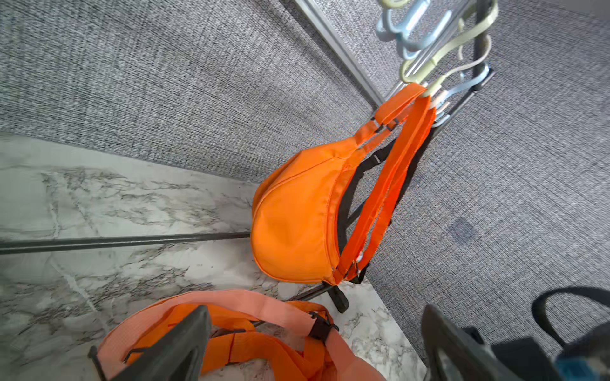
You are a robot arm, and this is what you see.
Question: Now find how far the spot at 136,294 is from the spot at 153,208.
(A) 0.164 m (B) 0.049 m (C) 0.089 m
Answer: A

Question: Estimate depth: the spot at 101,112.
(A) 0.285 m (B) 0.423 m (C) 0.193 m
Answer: B

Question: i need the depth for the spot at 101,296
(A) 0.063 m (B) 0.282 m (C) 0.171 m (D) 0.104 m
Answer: B

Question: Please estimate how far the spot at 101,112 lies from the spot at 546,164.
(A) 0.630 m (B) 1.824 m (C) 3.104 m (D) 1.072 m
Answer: D

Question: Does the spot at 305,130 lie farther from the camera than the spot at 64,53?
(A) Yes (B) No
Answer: A

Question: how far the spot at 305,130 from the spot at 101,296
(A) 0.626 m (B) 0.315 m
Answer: A

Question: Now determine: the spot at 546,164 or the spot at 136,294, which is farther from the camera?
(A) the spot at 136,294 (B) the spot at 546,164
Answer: B

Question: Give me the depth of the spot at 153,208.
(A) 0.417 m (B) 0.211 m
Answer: A

